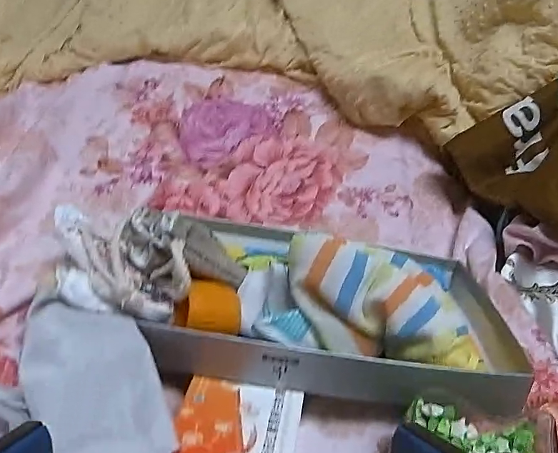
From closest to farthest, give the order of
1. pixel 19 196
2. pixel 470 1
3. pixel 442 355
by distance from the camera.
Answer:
1. pixel 442 355
2. pixel 19 196
3. pixel 470 1

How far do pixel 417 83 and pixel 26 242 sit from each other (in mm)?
527

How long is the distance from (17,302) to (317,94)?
0.53 m

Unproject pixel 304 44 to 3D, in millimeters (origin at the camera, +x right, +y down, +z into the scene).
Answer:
(43, -280, 781)

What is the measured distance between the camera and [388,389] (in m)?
0.34

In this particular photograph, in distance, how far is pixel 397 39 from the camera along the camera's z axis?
2.741 feet

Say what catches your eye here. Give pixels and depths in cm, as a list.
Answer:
- striped cloth [366,289]: 35.4 cm
- grey cloth [101,382]: 30.4 cm
- grey tray [330,372]: 34.1 cm

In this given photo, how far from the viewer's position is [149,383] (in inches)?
12.33

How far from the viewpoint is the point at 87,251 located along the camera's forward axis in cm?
34.1

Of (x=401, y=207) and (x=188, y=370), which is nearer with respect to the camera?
(x=188, y=370)

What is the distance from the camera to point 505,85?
0.70m

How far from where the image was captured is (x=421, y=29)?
0.87 meters

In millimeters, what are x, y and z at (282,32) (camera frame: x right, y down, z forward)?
(11, -304, 793)

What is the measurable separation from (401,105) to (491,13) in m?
0.27

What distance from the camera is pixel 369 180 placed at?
702mm

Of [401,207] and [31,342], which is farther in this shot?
[401,207]

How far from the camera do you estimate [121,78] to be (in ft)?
2.42

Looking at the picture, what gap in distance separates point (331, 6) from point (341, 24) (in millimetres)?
49
